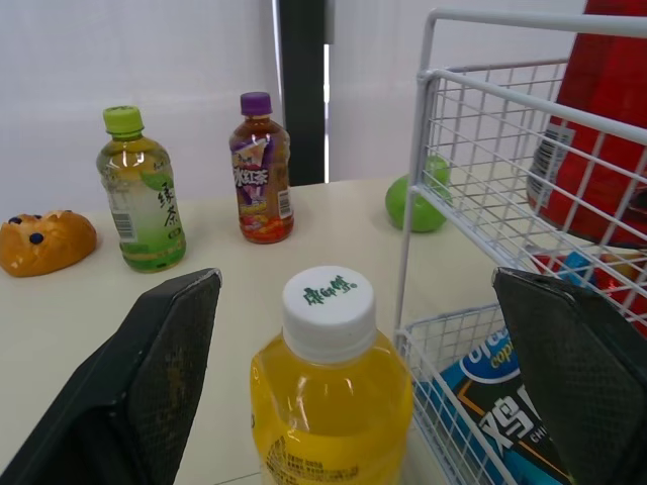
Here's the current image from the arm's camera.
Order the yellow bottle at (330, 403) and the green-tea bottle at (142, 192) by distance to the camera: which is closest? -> yellow bottle
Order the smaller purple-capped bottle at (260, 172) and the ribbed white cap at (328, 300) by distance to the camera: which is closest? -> ribbed white cap
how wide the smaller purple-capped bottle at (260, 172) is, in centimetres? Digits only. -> 5.7
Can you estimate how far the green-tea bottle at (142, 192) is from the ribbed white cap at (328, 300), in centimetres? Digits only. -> 30.2
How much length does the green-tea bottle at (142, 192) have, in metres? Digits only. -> 0.161
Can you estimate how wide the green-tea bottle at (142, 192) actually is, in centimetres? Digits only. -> 6.1
